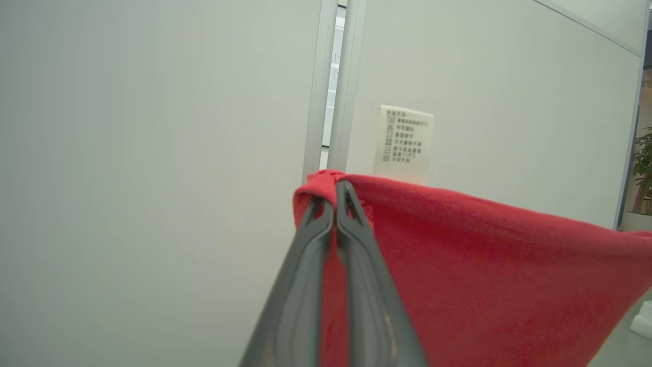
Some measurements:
The z-distance from the camera to the spot at <452, 134> is 544 mm.
The depth at the spot at <575, 91> is 618 mm.
Of the spot at <325, 92> and the spot at <575, 126>, the more remote from the camera is the spot at <575, 126>.
The estimated depth of the spot at <153, 291> from the camera is 439 mm.
The depth of the spot at <143, 272> is 427 mm.
The photo places the spot at <56, 230> at a depth of 385 mm.
The spot at <56, 230> and the spot at <575, 126> are 1156 mm apart.
